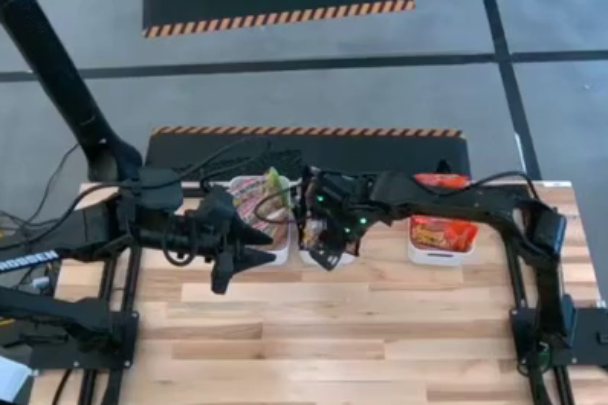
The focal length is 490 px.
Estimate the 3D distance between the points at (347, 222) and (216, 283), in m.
0.31
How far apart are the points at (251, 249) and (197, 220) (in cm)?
9.0
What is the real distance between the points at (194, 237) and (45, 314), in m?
0.32
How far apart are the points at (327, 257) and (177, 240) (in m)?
0.31
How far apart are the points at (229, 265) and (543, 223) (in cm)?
46.3
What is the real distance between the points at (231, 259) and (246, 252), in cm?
4.9
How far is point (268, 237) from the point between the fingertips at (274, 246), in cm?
2.0
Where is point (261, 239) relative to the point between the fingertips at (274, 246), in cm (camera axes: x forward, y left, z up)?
0.9, 2.1, 1.3
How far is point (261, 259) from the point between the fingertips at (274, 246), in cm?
3.6
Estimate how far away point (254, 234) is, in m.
0.78
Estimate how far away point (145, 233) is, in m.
0.69
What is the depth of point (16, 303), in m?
0.78
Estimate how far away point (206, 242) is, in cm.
71.6
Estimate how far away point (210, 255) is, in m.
0.74
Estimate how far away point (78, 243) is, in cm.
65.0
